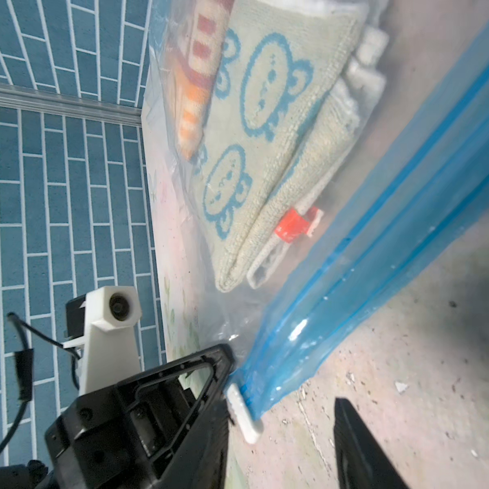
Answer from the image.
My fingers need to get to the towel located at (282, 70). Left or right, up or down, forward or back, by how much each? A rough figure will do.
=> right 0 inches; up 4 inches; forward 4 inches
